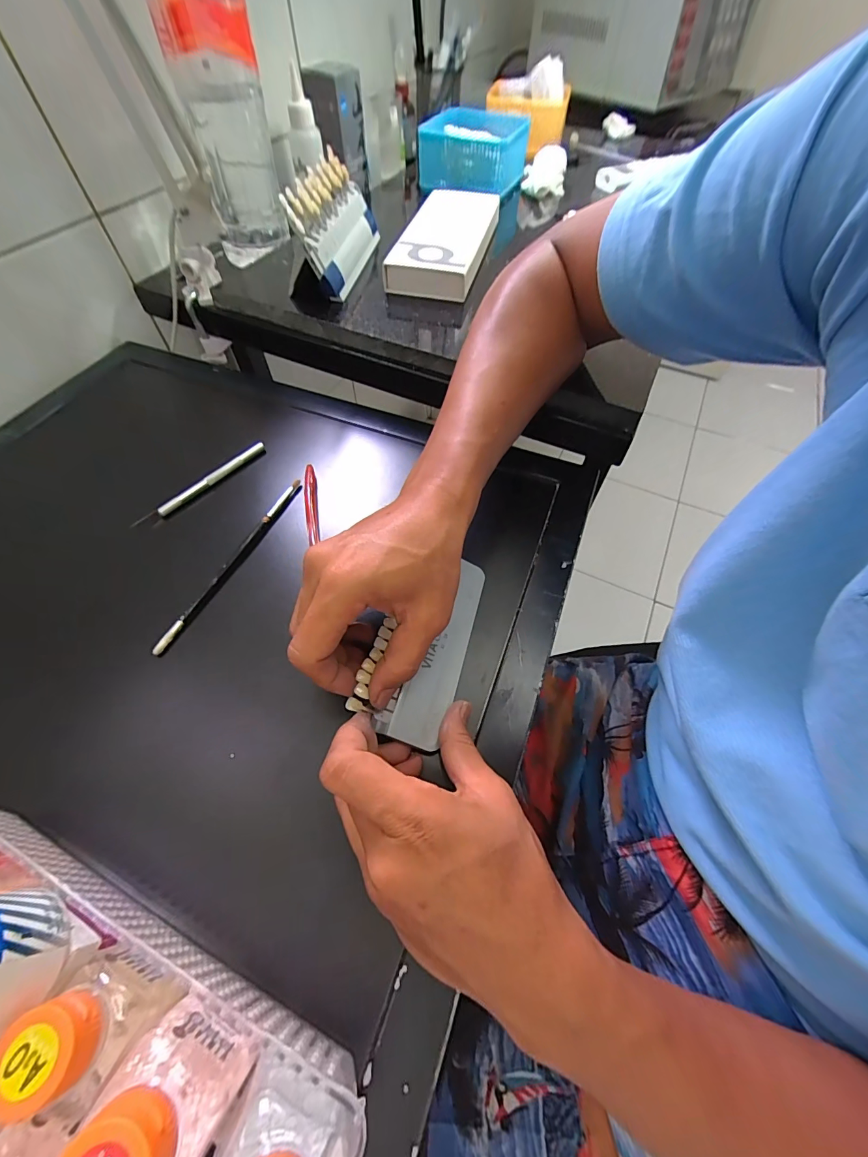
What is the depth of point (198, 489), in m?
0.391
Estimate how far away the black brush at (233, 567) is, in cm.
34.9
